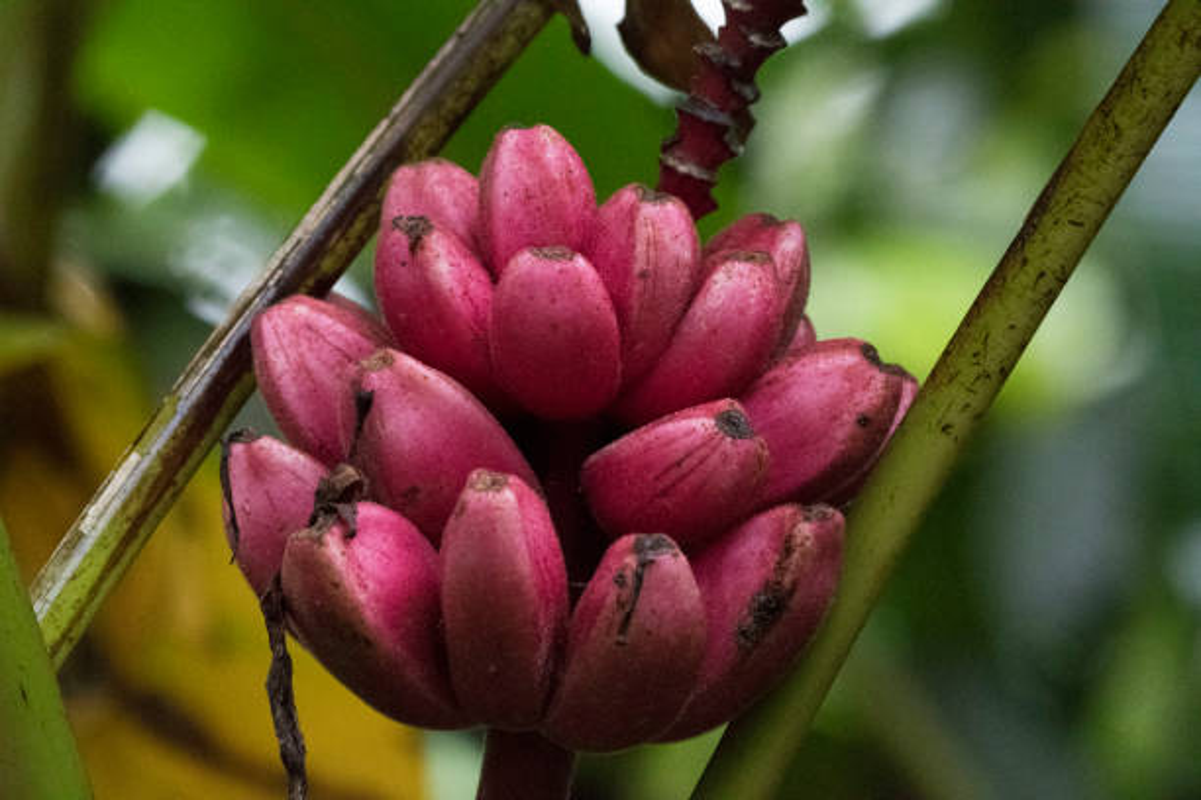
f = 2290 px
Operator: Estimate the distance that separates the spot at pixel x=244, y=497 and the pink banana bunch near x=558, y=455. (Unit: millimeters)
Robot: 91
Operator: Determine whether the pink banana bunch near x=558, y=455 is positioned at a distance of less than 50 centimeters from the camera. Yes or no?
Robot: No
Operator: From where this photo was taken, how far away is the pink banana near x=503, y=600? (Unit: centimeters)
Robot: 59.3
